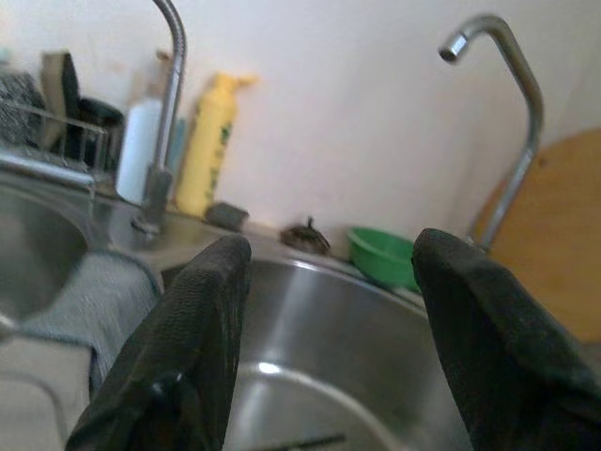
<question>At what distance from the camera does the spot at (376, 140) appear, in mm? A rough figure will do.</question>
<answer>545mm</answer>
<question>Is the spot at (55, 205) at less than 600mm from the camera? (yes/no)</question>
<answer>Yes</answer>
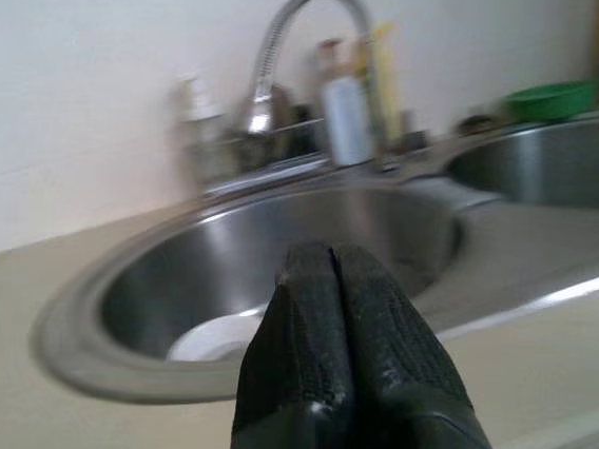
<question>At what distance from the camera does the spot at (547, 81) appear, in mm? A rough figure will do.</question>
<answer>785mm</answer>
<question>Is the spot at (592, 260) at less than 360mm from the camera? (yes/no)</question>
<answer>Yes</answer>
